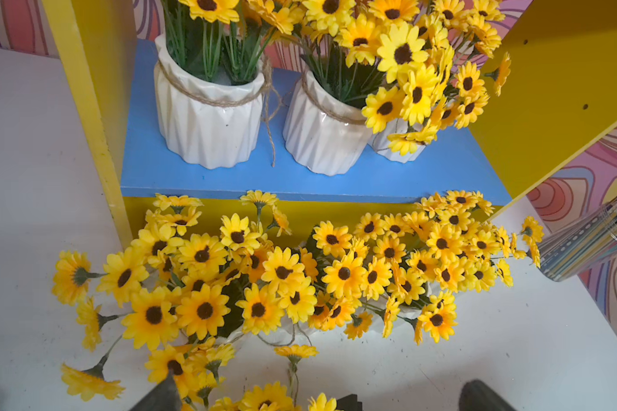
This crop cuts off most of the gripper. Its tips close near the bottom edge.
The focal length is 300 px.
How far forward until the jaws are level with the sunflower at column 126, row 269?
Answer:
10.5 cm
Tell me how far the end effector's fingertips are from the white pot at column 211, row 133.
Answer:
21.2 cm
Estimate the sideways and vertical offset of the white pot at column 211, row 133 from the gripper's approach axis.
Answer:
8.7 cm left, then 4.3 cm up
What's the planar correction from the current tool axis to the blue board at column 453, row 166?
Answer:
19.5 cm right, then 3.1 cm down
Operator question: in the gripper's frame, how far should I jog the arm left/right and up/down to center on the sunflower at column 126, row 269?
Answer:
13.0 cm left, then 2.6 cm down
